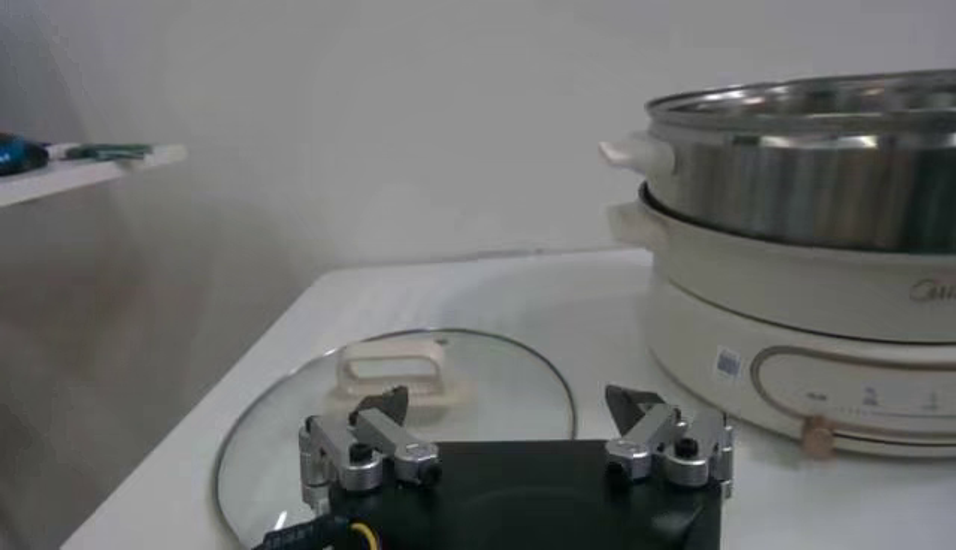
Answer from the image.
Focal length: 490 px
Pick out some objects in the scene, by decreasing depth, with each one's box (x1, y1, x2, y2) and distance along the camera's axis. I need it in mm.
1. white shelf: [0, 145, 187, 206], 447 mm
2. glass pot lid: [214, 329, 577, 547], 390 mm
3. white electric cooker: [609, 191, 956, 457], 290 mm
4. stainless steel steamer pot: [600, 70, 956, 254], 248 mm

